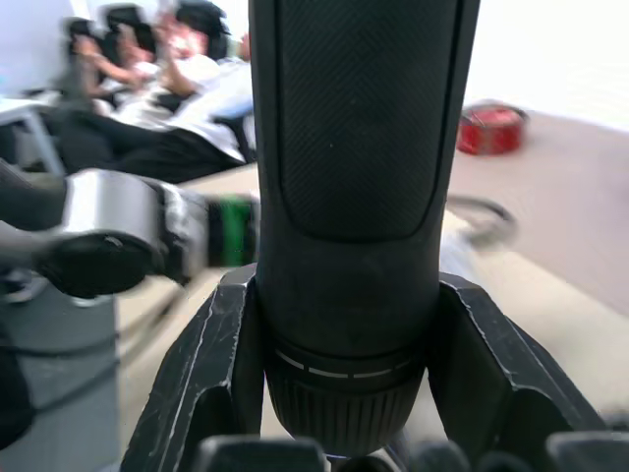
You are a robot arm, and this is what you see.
Check: the spot at (x=147, y=242) nearer than 40 centimeters to camera? -> Yes.
Depth difference? the spot at (x=123, y=210) vs. the spot at (x=253, y=422). -> 15.4 centimeters, approximately.
Need depth of the spot at (x=163, y=186) from the camera. -> About 25.0 centimeters from the camera.
Could you figure out which of the spot at (x=352, y=416) and the spot at (x=192, y=268) is farther away? -> The spot at (x=192, y=268), I'd say.
